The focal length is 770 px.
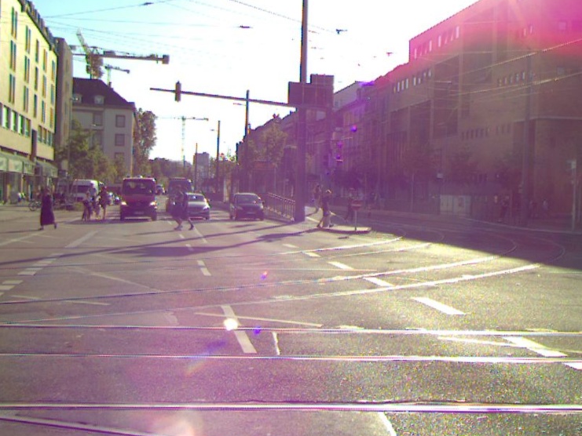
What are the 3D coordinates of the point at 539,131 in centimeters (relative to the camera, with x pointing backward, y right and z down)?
(-6608, 2164, -726)

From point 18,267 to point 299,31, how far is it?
28362 mm

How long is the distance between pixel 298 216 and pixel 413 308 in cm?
3041

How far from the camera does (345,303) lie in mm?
10863

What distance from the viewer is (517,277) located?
1470cm

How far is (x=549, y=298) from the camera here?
11.8 meters

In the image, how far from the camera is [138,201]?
41.6 meters

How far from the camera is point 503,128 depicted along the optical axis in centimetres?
7163

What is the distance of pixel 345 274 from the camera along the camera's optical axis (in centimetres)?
1491

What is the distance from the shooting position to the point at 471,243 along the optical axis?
2446cm

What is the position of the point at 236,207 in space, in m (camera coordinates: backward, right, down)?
(-44.22, -3.05, -0.61)

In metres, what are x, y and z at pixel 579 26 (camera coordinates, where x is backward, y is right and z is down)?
(-65.30, 24.92, -15.94)

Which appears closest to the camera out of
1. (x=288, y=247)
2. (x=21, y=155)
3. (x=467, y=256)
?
(x=467, y=256)

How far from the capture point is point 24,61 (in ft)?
249

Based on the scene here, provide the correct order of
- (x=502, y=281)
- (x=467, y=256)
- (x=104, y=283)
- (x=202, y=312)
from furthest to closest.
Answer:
(x=467, y=256) > (x=502, y=281) > (x=104, y=283) > (x=202, y=312)

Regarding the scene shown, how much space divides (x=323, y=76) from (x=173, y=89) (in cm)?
696

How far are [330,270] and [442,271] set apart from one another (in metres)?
2.26

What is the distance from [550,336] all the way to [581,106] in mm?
61878

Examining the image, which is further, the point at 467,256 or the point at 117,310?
the point at 467,256

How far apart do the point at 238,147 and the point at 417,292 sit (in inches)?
2291

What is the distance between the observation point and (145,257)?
1744cm

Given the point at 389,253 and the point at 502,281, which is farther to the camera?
the point at 389,253
